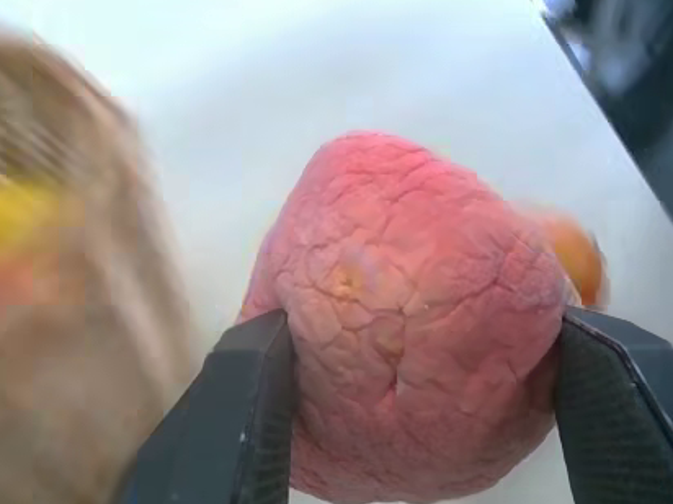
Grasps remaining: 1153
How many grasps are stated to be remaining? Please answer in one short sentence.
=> There are 1153 grasps remaining.
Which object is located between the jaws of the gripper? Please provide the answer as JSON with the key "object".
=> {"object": "a pink, rounded object with a wrinkled surface"}
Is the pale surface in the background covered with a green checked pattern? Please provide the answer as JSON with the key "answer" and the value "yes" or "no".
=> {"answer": "no"}
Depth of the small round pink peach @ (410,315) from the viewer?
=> 8 centimetres
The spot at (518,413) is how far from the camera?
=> 9 centimetres
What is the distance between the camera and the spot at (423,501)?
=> 10 centimetres
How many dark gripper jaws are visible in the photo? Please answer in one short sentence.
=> Two dark gripper jaws are visible.
